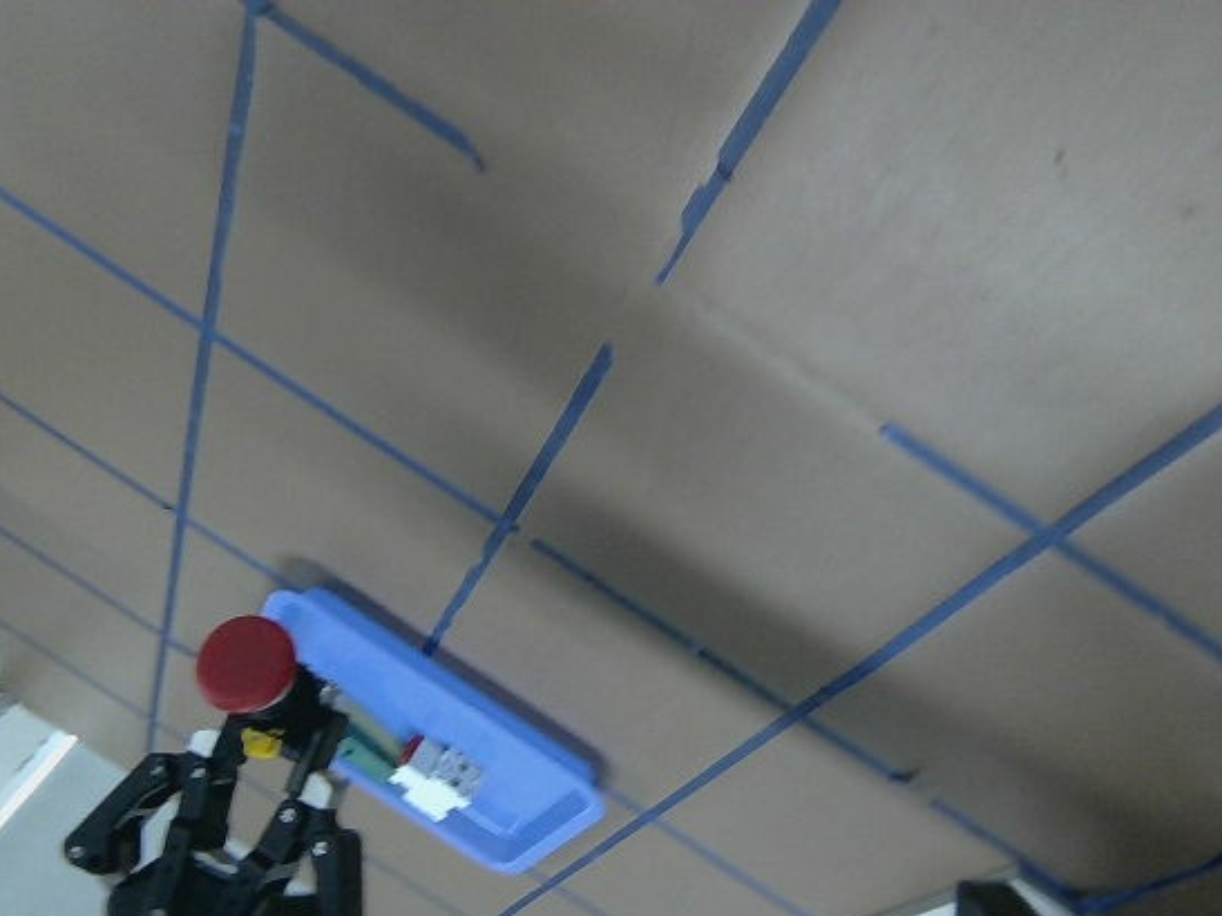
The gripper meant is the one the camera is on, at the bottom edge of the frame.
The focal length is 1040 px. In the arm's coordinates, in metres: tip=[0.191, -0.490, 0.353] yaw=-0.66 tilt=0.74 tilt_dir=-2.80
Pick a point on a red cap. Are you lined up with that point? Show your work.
Red cap: at (246, 669)
Where the gripper would land if lowered straight down: (994, 124)
Offset right in the picture ≈ -0.246 m
Offset up in the picture ≈ -0.208 m
Picture right, in the arm's axes = (cos(yaw), sin(yaw)) = (cos(-0.66), sin(-0.66)) = (0.790, -0.613)
Picture up, in the arm's axes = (-sin(yaw), cos(yaw)) = (0.613, 0.790)
Move = offset right * picture right + offset up * picture up = -0.246 * (0.790, -0.613) + (-0.208) * (0.613, 0.790) = (-0.322, -0.014) m
Target = tip + move = (0.191, -0.490) + (-0.322, -0.014) = (-0.131, -0.504) m
Length of the move = sqrt((-0.322)^2 + (-0.014)^2) = 0.322 m
Lined up (within 0.02 m)? 0.322 >= 0.02, so no
